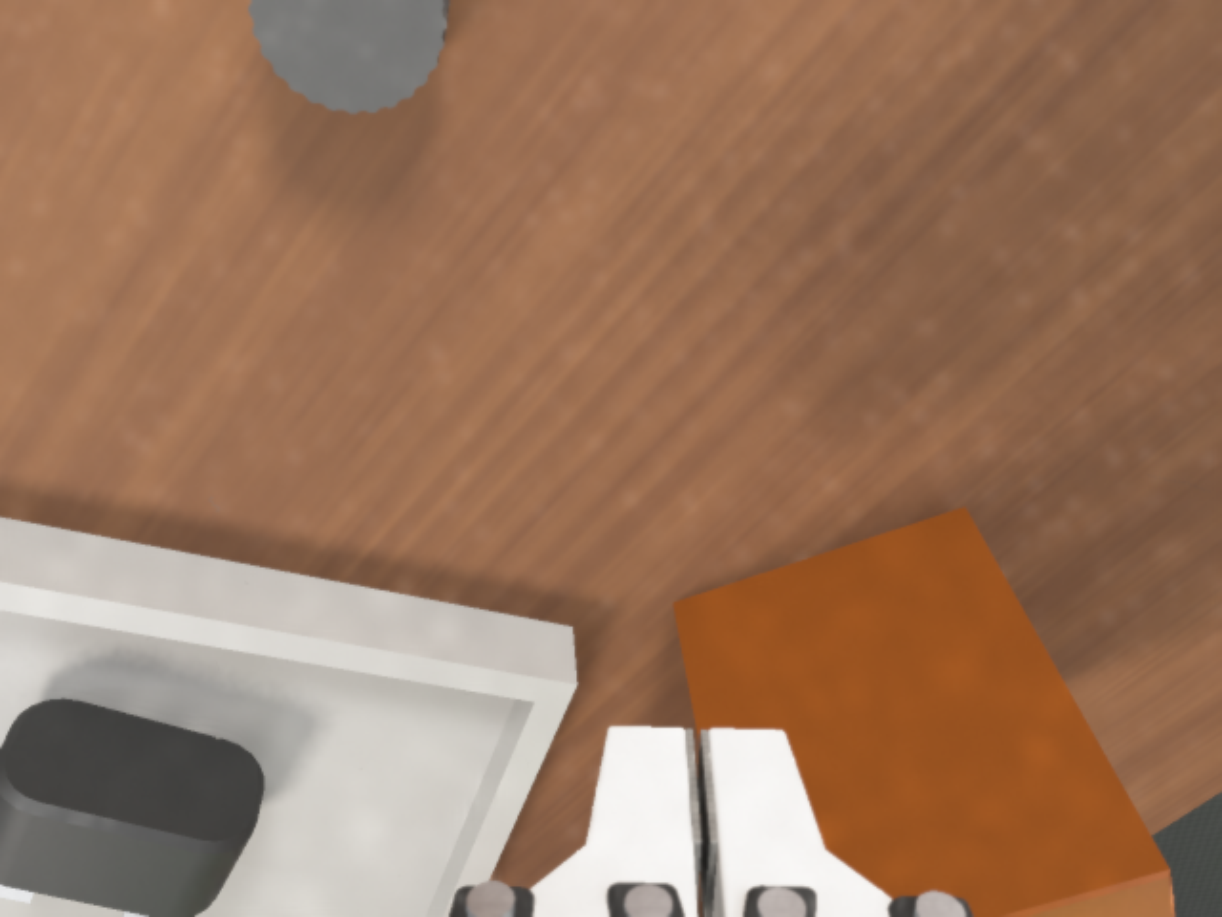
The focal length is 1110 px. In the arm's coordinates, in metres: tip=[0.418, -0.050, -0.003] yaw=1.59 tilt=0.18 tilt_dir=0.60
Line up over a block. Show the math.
Block: pixel (927, 726)
Going straight down, the gripper lands at: (647, 509)
Gap right in the image ≈ 0.034 m
Gap up in the image ≈ -0.009 m
Image right, in the arm's axes = (cos(yaw), sin(yaw)) = (cos(1.59), sin(1.59)) = (-0.019, 1.000)
Image up, in the arm's axes = (-sin(yaw), cos(yaw)) = (-1.000, -0.019)
Move = gap right × image right + gap up × image up = 0.034 × (-0.019, 1.000) + (-0.009) × (-1.000, -0.019) = (0.008, 0.034) m
Target = tip + move = (0.418, -0.050) + (0.008, 0.034) = (0.426, -0.016) m
Length of the move = √(0.008² + 0.034²) = 0.035 m
Already lined up (within 0.02 m)? 0.035 ≥ 0.02, so no
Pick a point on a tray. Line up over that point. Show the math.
Tray: pixel (321, 740)
Going straight down, the gripper lands at: (647, 509)
Gap right in the image ≈ -0.058 m
Gap up in the image ≈ -0.047 m
Image right, in the arm's axes = (cos(yaw), sin(yaw)) = (cos(1.59), sin(1.59)) = (-0.019, 1.000)
Image up, in the arm's axes = (-sin(yaw), cos(yaw)) = (-1.000, -0.019)
Move = gap right × image right + gap up × image up = -0.058 × (-0.019, 1.000) + (-0.047) × (-1.000, -0.019) = (0.048, -0.057) m
Target = tip + move = (0.418, -0.050) + (0.048, -0.057) = (0.466, -0.107) m
Length of the move = √(0.048² + (-0.057)²) = 0.075 m
Already lined up (within 0.02 m)? 0.075 ≥ 0.02, so no
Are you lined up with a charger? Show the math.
Charger: pixel (121, 810)
Going straight down, the gripper lands at: (647, 509)
Gap right in the image ≈ -0.085 m
Gap up in the image ≈ -0.037 m
Image right, in the arm's axes = (cos(yaw), sin(yaw)) = (cos(1.59), sin(1.59)) = (-0.019, 1.000)
Image up, in the arm's axes = (-sin(yaw), cos(yaw)) = (-1.000, -0.019)
Move = gap right × image right + gap up × image up = -0.085 × (-0.019, 1.000) + (-0.037) × (-1.000, -0.019) = (0.039, -0.084) m
Target = tip + move = (0.418, -0.050) + (0.039, -0.084) = (0.457, -0.134) m
Length of the move = √(0.039² + (-0.084)²) = 0.093 m
Lined up (within 0.02 m)? 0.093 ≥ 0.02, so no
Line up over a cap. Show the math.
Cap: pixel (352, 48)
Going straight down, the gripper lands at: (647, 509)
Gap right in the image ≈ -0.037 m
Gap up in the image ≈ 0.076 m
Image right, in the arm's axes = (cos(yaw), sin(yaw)) = (cos(1.59), sin(1.59)) = (-0.019, 1.000)
Image up, in the arm's axes = (-sin(yaw), cos(yaw)) = (-1.000, -0.019)
Move = gap right × image right + gap up × image up = -0.037 × (-0.019, 1.000) + 0.076 × (-1.000, -0.019) = (-0.075, -0.038) m
Target = tip + move = (0.418, -0.050) + (-0.075, -0.038) = (0.343, -0.088) m
Length of the move = √((-0.075)² + (-0.038)²) = 0.084 m
Already lined up (within 0.02 m)? 0.084 ≥ 0.02, so no
